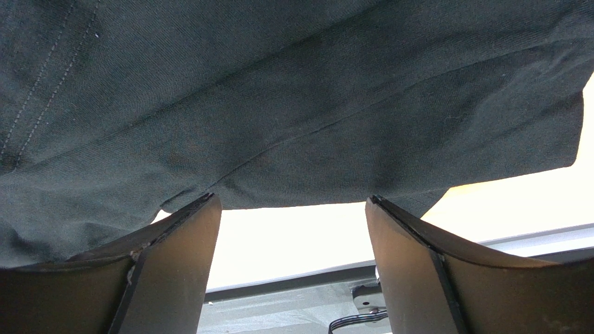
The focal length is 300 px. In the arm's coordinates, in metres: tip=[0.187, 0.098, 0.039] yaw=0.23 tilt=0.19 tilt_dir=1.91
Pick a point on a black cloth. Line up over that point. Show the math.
Black cloth: pixel (279, 104)
Where the gripper would land: (292, 185)
Error right in the picture ~ -0.005 m
Error up in the picture ~ 0.045 m
Picture right, in the arm's axes = (cos(yaw), sin(yaw)) = (cos(0.23), sin(0.23)) = (0.974, 0.228)
Picture up, in the arm's axes = (-sin(yaw), cos(yaw)) = (-0.228, 0.974)
Move = error right * picture right + error up * picture up = -0.005 * (0.974, 0.228) + 0.045 * (-0.228, 0.974) = (-0.015, 0.043) m
Goal = tip + move = (0.187, 0.098) + (-0.015, 0.043) = (0.172, 0.141) m
Distance to move = sqrt((-0.015)**2 + 0.043**2) = 0.046 m
Already lined up (within 0.02 m)? 0.046 >= 0.02, so no
